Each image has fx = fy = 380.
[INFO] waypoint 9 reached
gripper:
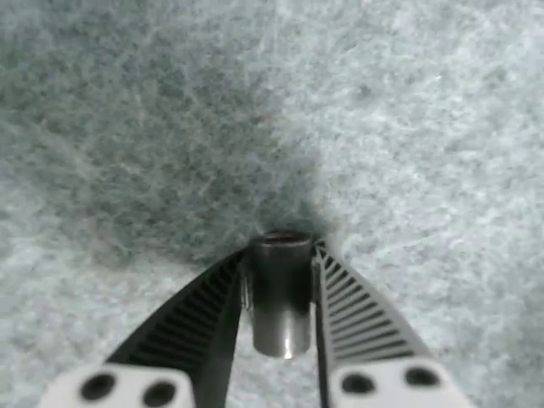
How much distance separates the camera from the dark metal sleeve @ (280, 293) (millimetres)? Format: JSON {"value_mm": 108}
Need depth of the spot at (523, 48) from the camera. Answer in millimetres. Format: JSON {"value_mm": 122}
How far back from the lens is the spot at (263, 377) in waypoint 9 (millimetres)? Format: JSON {"value_mm": 123}
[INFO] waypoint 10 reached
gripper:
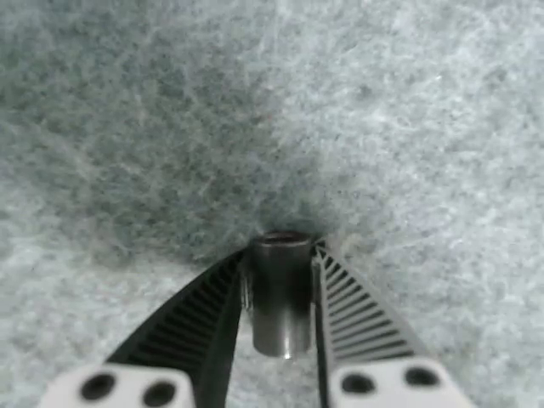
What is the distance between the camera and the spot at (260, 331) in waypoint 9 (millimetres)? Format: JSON {"value_mm": 112}
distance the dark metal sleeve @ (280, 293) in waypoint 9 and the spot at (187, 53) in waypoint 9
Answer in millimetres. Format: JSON {"value_mm": 74}
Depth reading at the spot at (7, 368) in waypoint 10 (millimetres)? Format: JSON {"value_mm": 115}
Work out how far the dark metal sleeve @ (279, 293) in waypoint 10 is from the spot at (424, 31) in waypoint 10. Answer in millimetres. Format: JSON {"value_mm": 91}
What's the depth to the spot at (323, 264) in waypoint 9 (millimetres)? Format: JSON {"value_mm": 111}
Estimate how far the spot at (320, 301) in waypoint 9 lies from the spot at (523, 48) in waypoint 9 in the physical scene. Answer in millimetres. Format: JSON {"value_mm": 103}
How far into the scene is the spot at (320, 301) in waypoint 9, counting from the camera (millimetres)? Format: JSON {"value_mm": 100}
